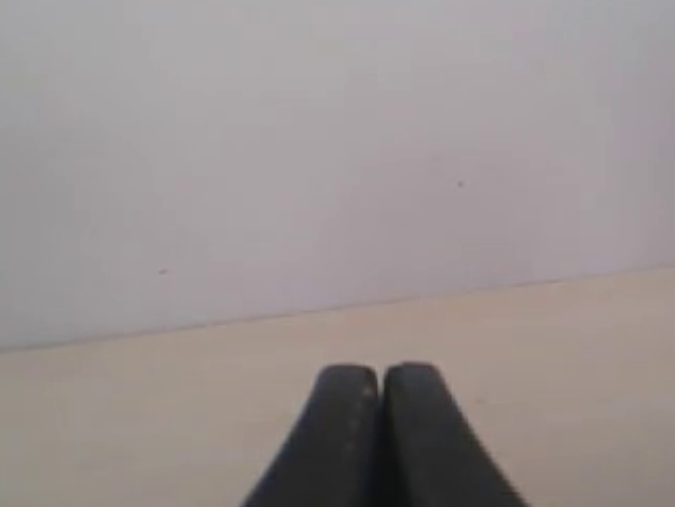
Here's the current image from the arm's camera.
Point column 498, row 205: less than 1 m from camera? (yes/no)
yes

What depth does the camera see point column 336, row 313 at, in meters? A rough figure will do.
0.71 m

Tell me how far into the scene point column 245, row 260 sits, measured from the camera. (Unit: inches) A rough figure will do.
28 in

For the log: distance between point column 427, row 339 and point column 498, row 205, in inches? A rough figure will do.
4 in

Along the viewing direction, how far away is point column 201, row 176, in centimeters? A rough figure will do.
68 cm

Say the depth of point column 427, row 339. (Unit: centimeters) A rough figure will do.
66 cm

